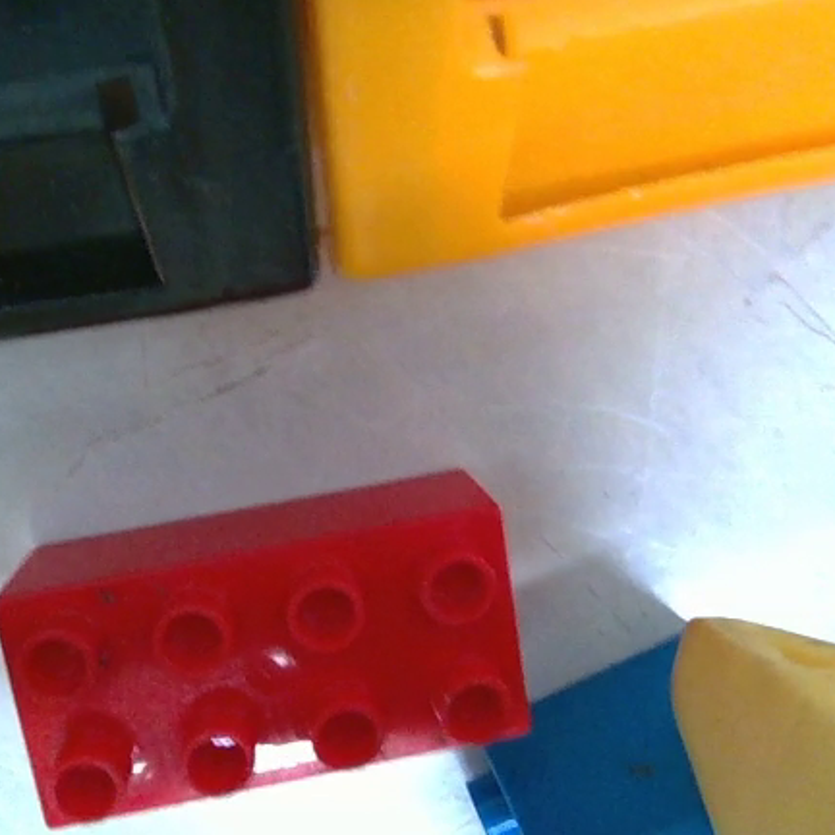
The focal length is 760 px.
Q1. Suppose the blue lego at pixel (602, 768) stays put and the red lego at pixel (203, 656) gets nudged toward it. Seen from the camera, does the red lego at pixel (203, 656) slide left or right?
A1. right

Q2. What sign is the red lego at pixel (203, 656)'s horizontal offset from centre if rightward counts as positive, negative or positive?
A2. negative

